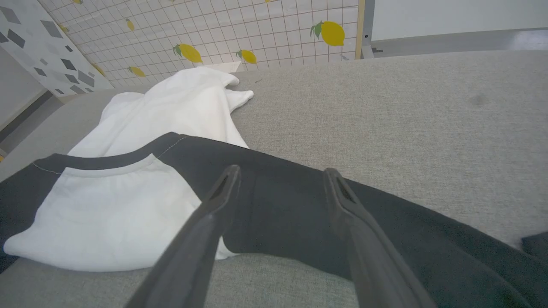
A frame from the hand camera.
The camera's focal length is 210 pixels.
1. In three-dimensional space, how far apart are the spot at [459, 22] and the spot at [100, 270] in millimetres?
1148
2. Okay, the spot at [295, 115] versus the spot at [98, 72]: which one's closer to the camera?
spot at [295, 115]
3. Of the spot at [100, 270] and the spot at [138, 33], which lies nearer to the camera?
spot at [100, 270]
